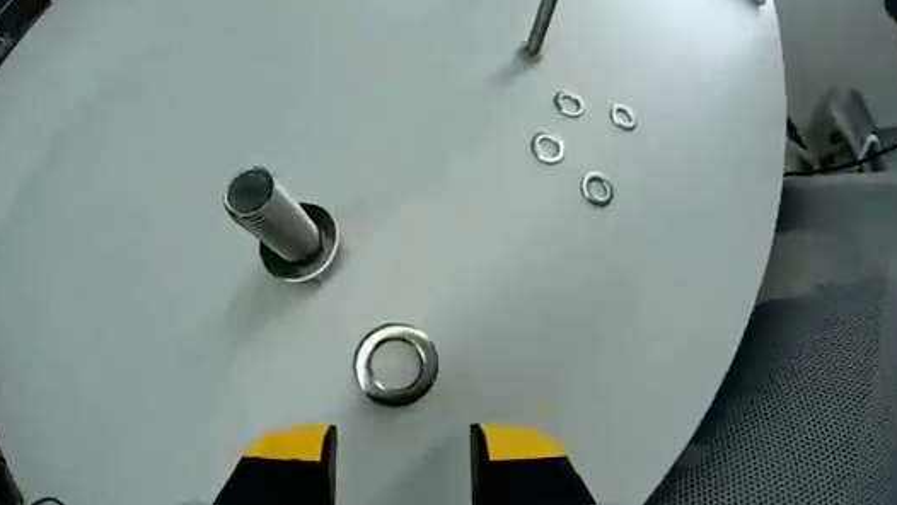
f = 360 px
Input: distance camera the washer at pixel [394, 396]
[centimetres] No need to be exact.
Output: About 15 centimetres from the camera.
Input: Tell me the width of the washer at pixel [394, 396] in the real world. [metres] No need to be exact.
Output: 0.04 metres wide.
